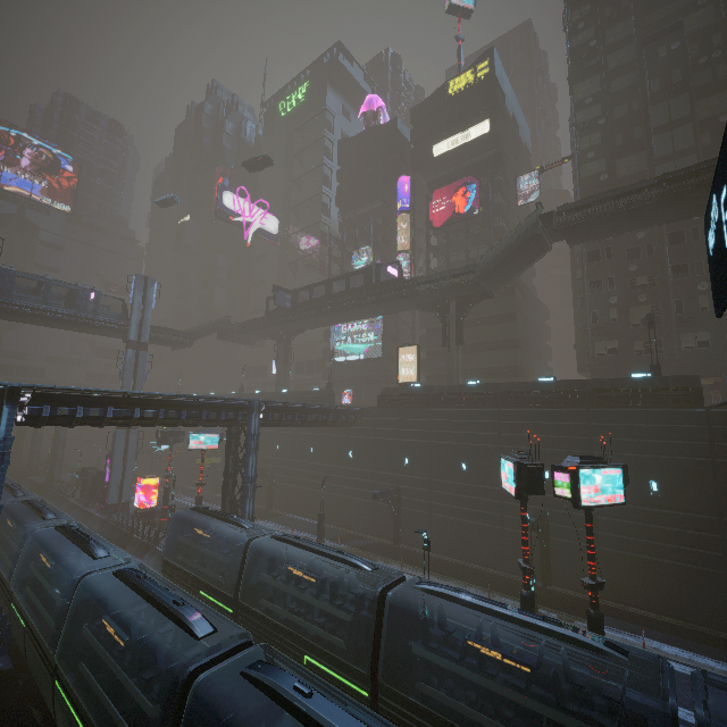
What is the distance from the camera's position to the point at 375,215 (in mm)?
55125

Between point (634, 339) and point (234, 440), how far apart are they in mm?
35873

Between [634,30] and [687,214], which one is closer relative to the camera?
[687,214]

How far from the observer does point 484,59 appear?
45781mm

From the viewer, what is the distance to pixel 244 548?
60.2 feet

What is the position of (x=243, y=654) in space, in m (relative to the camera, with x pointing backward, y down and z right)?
(-9.39, 7.53, -3.10)

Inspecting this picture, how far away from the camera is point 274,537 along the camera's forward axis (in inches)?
714

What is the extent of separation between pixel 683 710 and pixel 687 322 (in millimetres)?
26598

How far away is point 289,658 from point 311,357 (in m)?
51.7

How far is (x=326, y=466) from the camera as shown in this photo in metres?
38.8

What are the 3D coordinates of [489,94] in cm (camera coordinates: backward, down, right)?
(-4472, -3305, 1544)

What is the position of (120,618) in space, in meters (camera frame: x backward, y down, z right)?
(-11.79, 8.27, -7.87)

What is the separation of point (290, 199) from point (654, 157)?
61403 mm

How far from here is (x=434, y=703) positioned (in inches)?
470

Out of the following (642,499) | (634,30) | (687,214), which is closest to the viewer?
(642,499)

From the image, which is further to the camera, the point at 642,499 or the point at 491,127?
the point at 491,127

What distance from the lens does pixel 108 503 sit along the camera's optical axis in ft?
128

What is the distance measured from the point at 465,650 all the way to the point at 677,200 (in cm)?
3037

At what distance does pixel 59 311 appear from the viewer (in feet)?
123

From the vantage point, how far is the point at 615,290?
109 ft

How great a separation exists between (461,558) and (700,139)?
41.1m

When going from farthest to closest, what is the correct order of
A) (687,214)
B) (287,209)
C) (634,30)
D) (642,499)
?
(287,209) → (634,30) → (687,214) → (642,499)
